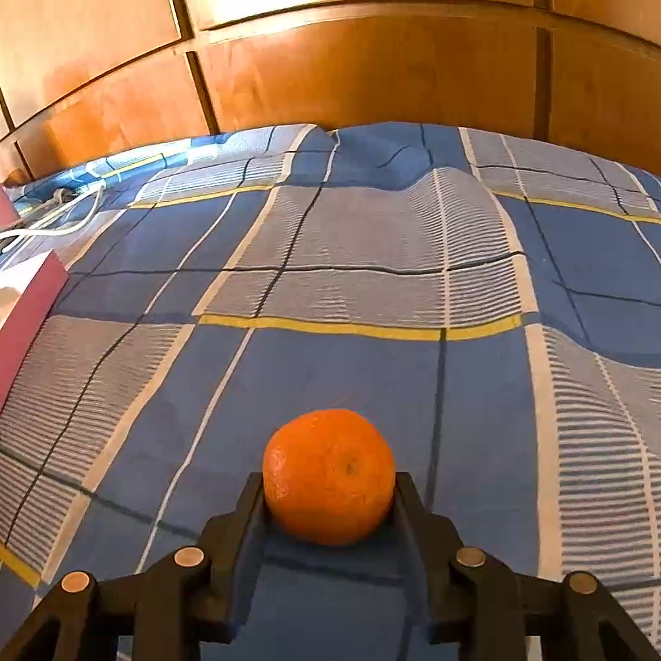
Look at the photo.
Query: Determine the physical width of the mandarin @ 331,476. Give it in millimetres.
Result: Probably around 38 mm.
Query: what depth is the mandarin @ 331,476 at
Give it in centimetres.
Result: I'd estimate 10.2 cm.
